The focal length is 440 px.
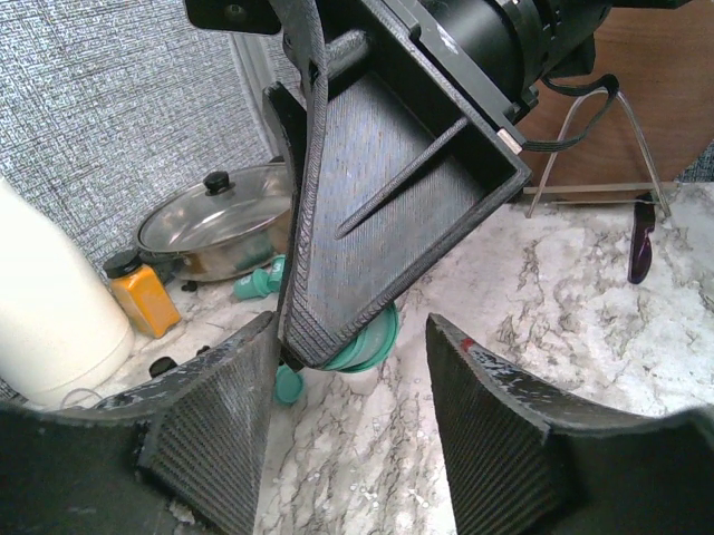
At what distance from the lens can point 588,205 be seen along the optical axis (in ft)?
1.855

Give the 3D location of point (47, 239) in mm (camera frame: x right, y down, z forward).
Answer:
(-317, -31, 443)

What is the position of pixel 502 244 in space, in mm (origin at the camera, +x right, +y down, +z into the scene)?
(181, -30, 540)

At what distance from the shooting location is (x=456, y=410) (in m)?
0.104

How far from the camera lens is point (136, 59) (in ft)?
2.145

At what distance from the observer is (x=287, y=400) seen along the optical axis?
1.295 feet

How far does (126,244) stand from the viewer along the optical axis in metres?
0.672

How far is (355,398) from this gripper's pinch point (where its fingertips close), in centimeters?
26.4

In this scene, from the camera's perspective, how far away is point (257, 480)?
0.389 feet

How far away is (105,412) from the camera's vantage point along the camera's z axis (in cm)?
6.7

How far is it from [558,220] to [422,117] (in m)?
0.486

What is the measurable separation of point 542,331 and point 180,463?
398mm

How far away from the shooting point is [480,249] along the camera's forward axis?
1.780 feet

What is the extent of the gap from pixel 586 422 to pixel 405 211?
0.080 metres

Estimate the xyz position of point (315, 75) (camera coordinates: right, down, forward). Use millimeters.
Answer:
(-12, -56, 126)

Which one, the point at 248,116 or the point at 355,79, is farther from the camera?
the point at 248,116

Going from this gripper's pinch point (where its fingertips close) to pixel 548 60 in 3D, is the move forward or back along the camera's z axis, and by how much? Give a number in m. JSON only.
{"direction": "forward", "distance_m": 0.023}

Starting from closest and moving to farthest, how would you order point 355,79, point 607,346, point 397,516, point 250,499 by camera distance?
point 250,499 < point 355,79 < point 397,516 < point 607,346

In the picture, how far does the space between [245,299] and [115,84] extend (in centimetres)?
37.7

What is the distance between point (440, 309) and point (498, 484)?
1.310 ft

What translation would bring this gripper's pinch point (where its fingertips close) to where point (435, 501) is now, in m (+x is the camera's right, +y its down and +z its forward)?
(0.061, 0.144, 0.153)

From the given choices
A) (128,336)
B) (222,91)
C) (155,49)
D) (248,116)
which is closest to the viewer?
(128,336)

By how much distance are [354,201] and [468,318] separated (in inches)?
13.59

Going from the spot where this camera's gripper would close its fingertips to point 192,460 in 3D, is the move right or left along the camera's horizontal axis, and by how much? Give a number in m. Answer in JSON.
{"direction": "left", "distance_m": 0.021}

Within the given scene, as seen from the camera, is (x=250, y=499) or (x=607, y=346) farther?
(x=607, y=346)

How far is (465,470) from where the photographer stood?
0.095 metres

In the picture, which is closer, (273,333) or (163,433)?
(163,433)
